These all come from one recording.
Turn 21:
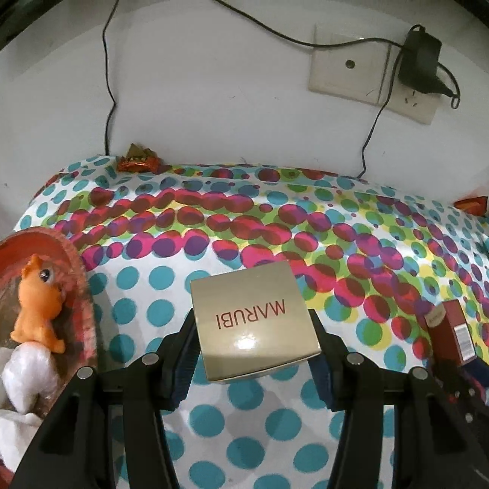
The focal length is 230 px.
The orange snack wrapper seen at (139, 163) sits 0.280 metres from the camera.
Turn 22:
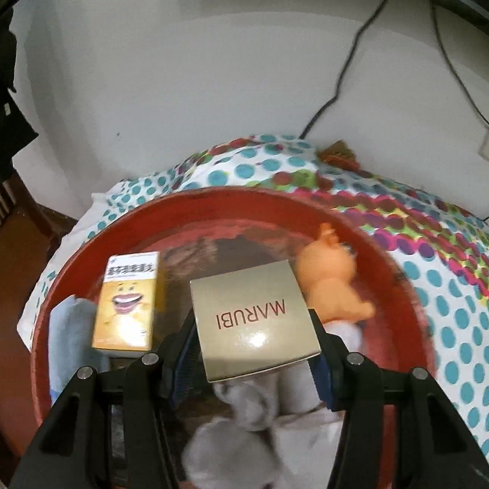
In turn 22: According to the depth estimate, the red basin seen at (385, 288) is 0.176 metres from the camera.
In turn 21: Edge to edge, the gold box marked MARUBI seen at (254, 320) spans 0.043 metres.
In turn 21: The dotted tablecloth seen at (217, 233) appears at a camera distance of 0.223 metres.
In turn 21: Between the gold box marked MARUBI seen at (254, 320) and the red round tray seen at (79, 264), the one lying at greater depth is the red round tray.
